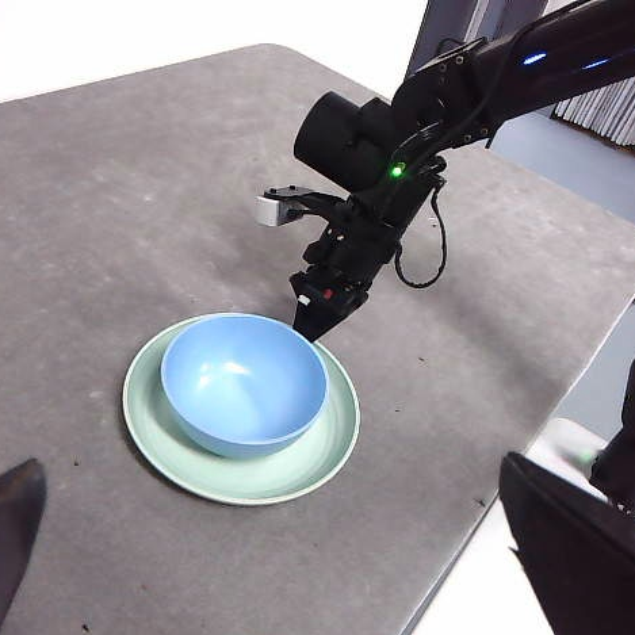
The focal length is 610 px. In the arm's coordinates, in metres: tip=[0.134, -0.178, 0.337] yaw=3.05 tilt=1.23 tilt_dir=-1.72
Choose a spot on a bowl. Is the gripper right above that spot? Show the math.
Bowl: at (245, 379)
Spot straight below the gripper: below the image
Offset right in the image ≈ 0.015 m
Offset up in the image ≈ 0.315 m
Image right, in the arm's axes = (cos(yaw), sin(yaw)) = (cos(3.05), sin(3.05)) = (-0.996, 0.091)
Image up, in the arm's axes = (-sin(yaw), cos(yaw)) = (-0.091, -0.996)
Move = offset right × image right + offset up × image up = 0.015 × (-0.996, 0.091) + 0.315 × (-0.091, -0.996) = (-0.044, -0.312) m
Goal = tip + move = (0.134, -0.178) + (-0.044, -0.312) = (0.090, -0.490) m
Length of the move = √((-0.044)² + (-0.312)²) = 0.315 m
Lined up (within 0.02 m)? 0.315 ≥ 0.02, so no
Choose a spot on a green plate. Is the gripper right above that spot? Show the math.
Green plate: at (279, 477)
Spot straight below the gripper: below the image
Offset right in the image ≈ 0.047 m
Offset up in the image ≈ 0.218 m
Image right, in the arm's axes = (cos(yaw), sin(yaw)) = (cos(3.05), sin(3.05)) = (-0.996, 0.091)
Image up, in the arm's axes = (-sin(yaw), cos(yaw)) = (-0.091, -0.996)
Move = offset right × image right + offset up × image up = 0.047 × (-0.996, 0.091) + 0.218 × (-0.091, -0.996) = (-0.067, -0.213) m
Goal = tip + move = (0.134, -0.178) + (-0.067, -0.213) = (0.067, -0.391) m
Length of the move = √((-0.067)² + (-0.213)²) = 0.223 m
Lined up (within 0.02 m)? 0.223 ≥ 0.02, so no
